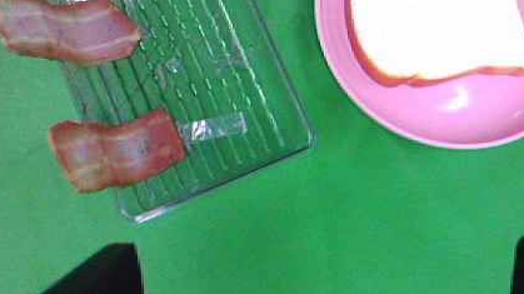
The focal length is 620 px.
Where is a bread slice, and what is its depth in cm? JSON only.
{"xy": [434, 11], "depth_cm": 45.6}
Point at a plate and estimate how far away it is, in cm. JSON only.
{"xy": [482, 110], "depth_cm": 46.9}
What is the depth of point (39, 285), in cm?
41.4
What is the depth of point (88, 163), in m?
0.360
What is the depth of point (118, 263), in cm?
10.5
